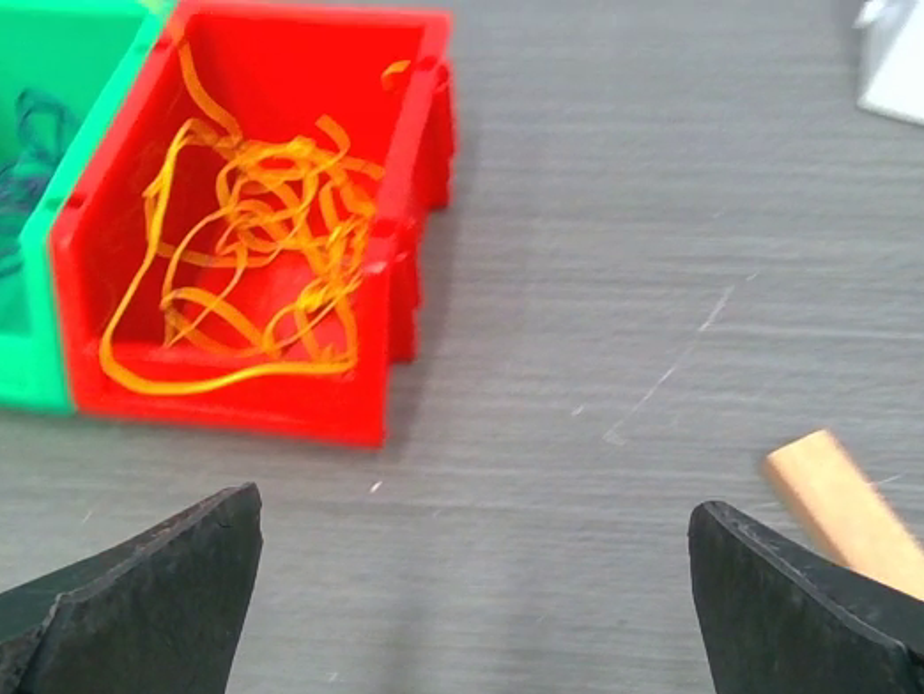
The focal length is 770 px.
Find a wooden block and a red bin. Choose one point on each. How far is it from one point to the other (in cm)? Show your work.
Wooden block: at (838, 505), depth ≈ 27.4 cm
Red bin: at (296, 62), depth ≈ 33.5 cm
Difference across the image ≈ 28.2 cm
Depth difference = 33.5 - 27.4 = 6.1 cm
Straight-line distance = √(difference across the image² + depth difference²) = √(28.2² + 6.1²) = 28.9 cm
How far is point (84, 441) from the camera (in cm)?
31.4
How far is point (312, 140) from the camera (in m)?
0.362
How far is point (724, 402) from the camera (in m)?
0.312
